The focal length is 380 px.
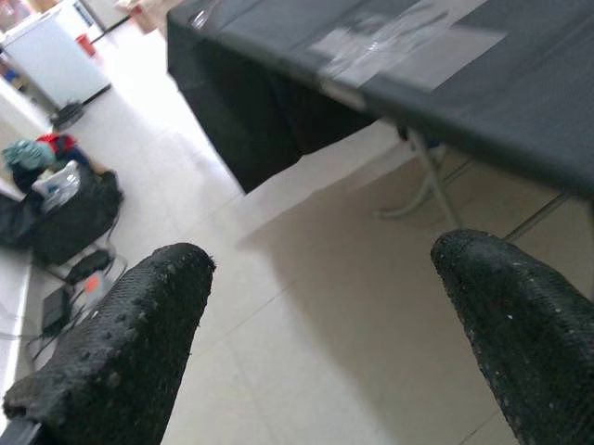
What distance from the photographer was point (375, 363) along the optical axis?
0.813 meters

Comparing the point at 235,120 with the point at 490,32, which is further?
the point at 235,120

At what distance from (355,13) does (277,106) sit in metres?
0.615

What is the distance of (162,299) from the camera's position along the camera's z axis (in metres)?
0.072

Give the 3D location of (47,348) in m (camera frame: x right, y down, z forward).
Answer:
(-0.845, 0.416, 1.255)

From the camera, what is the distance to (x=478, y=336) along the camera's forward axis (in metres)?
0.082

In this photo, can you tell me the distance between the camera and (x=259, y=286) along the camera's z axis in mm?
1073

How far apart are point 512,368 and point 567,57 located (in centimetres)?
16.9

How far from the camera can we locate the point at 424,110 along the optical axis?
196mm

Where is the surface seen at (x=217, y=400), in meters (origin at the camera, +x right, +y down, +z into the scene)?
(-0.198, 0.426, 0.902)

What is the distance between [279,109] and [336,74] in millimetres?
682

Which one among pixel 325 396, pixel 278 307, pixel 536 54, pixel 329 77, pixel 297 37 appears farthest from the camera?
pixel 278 307

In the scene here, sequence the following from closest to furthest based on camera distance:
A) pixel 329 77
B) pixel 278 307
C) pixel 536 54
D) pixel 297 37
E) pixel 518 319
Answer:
pixel 518 319
pixel 536 54
pixel 329 77
pixel 297 37
pixel 278 307

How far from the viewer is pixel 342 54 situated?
0.275 meters

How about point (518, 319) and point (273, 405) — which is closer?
point (518, 319)

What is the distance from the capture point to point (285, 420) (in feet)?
2.677

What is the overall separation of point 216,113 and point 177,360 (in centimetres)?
83.7

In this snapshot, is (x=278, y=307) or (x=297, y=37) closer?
(x=297, y=37)

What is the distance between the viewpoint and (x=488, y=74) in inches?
7.47

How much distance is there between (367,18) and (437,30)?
0.076m

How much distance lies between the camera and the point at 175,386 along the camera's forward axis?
78 millimetres

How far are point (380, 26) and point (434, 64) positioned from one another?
3.24 inches

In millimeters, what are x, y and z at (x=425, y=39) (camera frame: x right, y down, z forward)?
(80, -118, 238)
